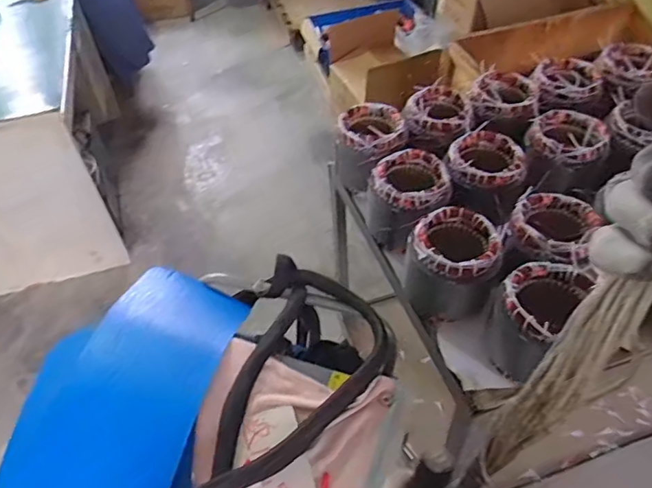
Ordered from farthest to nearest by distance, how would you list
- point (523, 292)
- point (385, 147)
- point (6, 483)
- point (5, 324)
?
1. point (5, 324)
2. point (385, 147)
3. point (523, 292)
4. point (6, 483)

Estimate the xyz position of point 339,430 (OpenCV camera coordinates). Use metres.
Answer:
(0.019, 0.268, 0.740)

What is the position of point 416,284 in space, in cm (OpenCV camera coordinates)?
(16.1, 7.3, 93.4)

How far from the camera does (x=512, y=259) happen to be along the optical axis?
965 millimetres

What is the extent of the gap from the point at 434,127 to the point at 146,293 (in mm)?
712

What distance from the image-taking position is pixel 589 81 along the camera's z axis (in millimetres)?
1367

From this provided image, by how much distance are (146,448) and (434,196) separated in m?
0.680

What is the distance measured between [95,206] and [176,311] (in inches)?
55.56

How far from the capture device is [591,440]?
4.887 feet

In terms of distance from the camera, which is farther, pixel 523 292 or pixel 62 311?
pixel 62 311

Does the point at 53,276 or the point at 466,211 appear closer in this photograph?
the point at 466,211

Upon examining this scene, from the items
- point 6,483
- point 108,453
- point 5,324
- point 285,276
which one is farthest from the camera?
point 5,324

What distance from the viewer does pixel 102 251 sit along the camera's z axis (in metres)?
2.302

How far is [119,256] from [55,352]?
1.572 m

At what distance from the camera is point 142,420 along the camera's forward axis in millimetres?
821

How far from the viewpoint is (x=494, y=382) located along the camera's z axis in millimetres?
887

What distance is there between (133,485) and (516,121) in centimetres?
107.4

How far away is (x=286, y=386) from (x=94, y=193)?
1.554 meters

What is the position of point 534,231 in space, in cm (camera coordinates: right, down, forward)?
(35.7, -2.1, 91.2)

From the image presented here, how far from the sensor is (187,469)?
2.369 feet

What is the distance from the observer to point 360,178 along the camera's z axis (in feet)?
3.874

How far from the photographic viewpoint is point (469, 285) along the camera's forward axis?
2.907 ft

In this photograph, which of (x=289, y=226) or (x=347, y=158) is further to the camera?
(x=289, y=226)
